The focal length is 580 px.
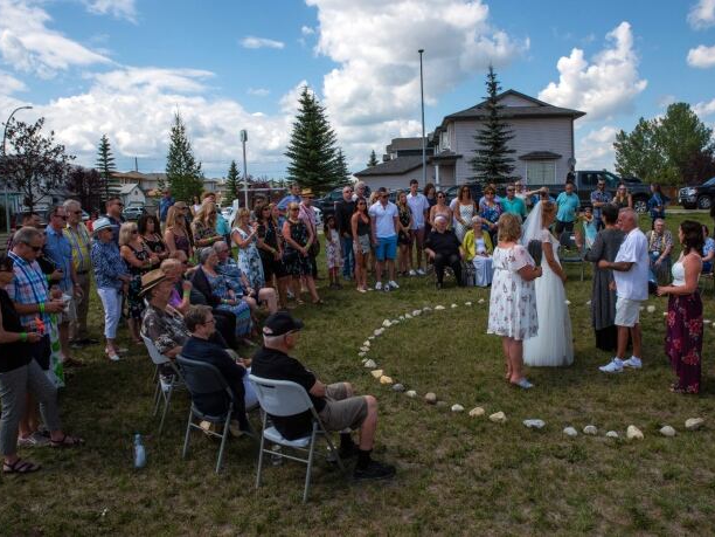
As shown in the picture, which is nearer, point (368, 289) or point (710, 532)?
point (710, 532)

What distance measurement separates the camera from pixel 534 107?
127 ft

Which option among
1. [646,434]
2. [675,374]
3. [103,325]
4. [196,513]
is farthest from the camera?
[103,325]

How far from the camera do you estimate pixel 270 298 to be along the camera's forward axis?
8546 millimetres

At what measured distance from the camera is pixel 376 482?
4307 mm

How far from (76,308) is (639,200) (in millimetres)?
22760

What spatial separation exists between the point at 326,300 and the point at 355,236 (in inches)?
53.6

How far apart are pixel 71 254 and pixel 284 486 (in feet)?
16.6

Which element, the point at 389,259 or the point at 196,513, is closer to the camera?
the point at 196,513

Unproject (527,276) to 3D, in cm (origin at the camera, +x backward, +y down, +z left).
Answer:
(-590, 8, -174)

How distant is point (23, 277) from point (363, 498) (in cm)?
353

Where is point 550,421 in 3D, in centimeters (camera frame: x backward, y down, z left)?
(-516, 137, -174)

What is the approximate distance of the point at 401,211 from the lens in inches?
494

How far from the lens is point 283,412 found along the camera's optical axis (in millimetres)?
4126

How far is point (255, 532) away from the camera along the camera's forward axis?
3.80m

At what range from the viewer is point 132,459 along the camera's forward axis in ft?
16.2

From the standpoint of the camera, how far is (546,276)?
6633mm

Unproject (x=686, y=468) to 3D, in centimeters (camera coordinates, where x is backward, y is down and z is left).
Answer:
(-423, 149, -245)

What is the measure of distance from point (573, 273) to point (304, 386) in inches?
379

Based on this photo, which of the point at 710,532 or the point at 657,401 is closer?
the point at 710,532

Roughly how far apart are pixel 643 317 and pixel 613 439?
4.43 m

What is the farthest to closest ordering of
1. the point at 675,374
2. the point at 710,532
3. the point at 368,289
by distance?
the point at 368,289, the point at 675,374, the point at 710,532

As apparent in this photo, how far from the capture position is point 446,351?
7380 mm
